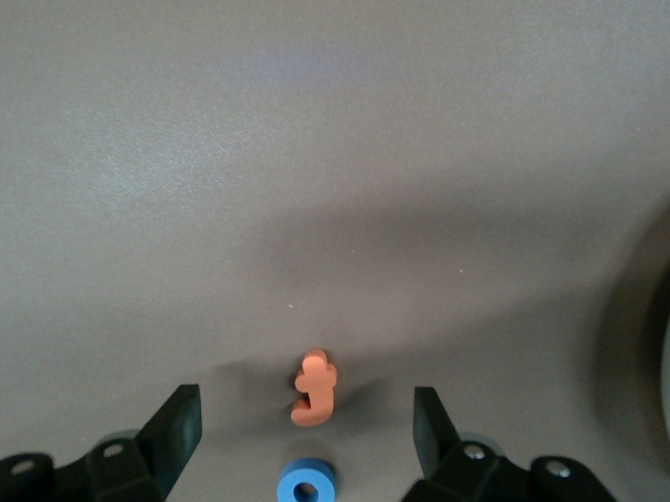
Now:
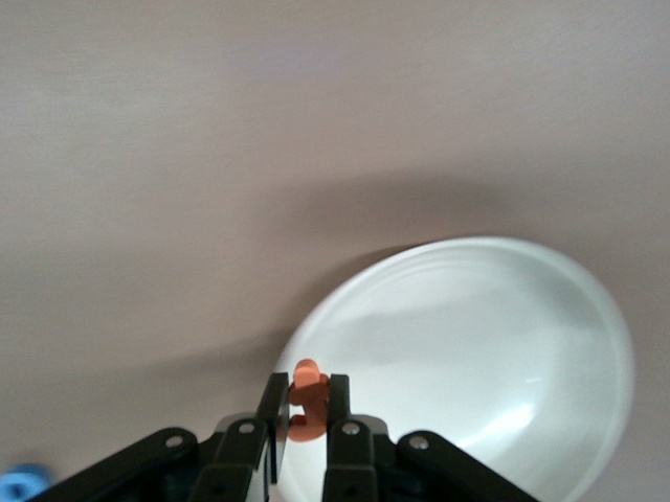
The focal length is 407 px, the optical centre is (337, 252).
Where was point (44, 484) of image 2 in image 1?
[329, 483]
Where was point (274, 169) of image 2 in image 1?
[639, 31]
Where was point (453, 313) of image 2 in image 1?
out of view
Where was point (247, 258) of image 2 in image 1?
[598, 159]
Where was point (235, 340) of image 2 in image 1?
[578, 275]
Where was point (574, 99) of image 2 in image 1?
out of view
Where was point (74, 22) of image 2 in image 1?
out of view
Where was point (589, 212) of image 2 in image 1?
out of view
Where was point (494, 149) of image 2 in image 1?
out of view
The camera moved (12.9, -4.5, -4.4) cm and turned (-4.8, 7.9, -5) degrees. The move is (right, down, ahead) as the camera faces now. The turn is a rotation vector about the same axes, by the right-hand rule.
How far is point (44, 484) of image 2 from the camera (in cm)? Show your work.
Match in image 1: (329, 483)
Lens distortion: small
Corrected for the turn = (329, 483) rotated by (4.8, -7.9, 5) degrees = (256, 439)
Parallax in x = 256 - 44 = 212 px
Pixels from centre = 256 - 337 = -81 px
Depth = (focal length * move right - pixels from centre * move ahead) / parallax = (407 * 12.9 - (-81) * (-4.4)) / 212 = (5250.3 - 356.4) / 212 = 4893.9 / 212 = 23.1 cm
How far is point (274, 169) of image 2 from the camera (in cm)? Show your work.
Match in image 1: (639, 31)
Lens distortion: small
Corrected for the turn = (639, 31) rotated by (4.8, -7.9, 5) degrees = (589, 32)
Parallax in x = 589 - 274 = 315 px
Pixels from centre = 589 - 337 = 252 px
Depth = (focal length * move right - pixels from centre * move ahead) / parallax = (407 * 12.9 - 252 * (-4.4)) / 315 = (5250.3 - (-1108.8)) / 315 = 6359.1 / 315 = 20.2 cm
